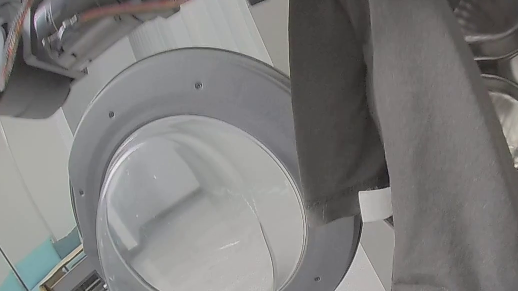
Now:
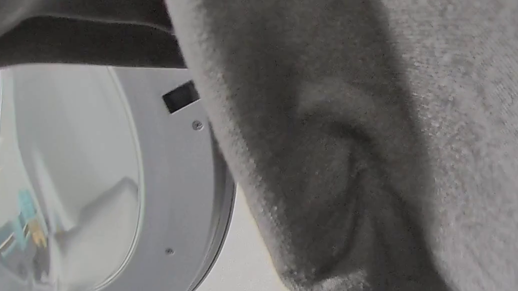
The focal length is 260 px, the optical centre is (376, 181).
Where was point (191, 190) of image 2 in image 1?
[338, 241]
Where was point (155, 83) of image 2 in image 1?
hidden
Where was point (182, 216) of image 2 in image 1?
[330, 257]
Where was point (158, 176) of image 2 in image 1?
[317, 234]
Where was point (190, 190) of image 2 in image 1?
[337, 241]
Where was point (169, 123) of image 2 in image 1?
hidden
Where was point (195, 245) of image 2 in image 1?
[335, 273]
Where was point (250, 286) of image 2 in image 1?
out of view
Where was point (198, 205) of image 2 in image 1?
[341, 249]
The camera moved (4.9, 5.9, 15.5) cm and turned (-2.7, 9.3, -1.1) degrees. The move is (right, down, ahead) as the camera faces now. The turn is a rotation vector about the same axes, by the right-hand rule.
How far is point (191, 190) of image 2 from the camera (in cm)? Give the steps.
In image 1: (338, 241)
Lens distortion: too large to triangulate
Depth ≈ 20.0 cm
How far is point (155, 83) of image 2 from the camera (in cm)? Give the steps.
In image 1: hidden, so can't triangulate
Depth ≈ 16.0 cm
